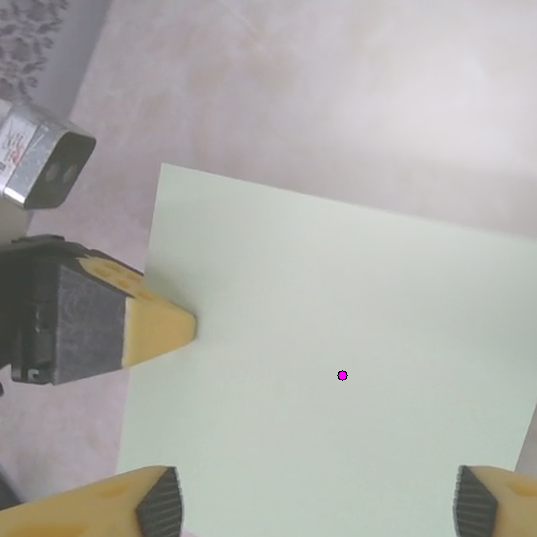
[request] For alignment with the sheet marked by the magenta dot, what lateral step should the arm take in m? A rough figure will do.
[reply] right by 0.01
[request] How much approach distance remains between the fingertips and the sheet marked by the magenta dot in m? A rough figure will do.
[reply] 0.11
